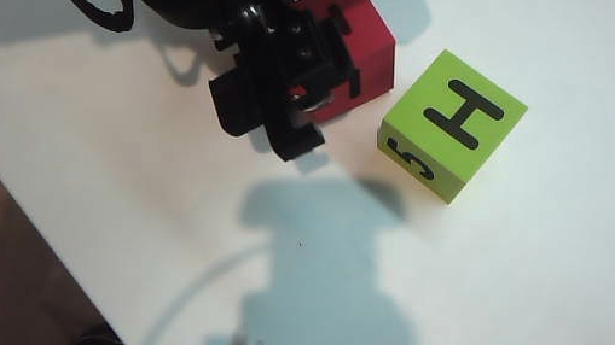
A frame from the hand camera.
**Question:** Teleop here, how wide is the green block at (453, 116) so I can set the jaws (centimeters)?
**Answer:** Around 5cm, I'd say.

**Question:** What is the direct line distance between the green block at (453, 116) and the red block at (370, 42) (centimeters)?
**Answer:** It comes to 6cm.

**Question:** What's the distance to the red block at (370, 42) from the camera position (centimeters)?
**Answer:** The camera is 28cm from the red block at (370, 42).

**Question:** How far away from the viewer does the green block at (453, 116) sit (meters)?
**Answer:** Its depth is about 0.27m.

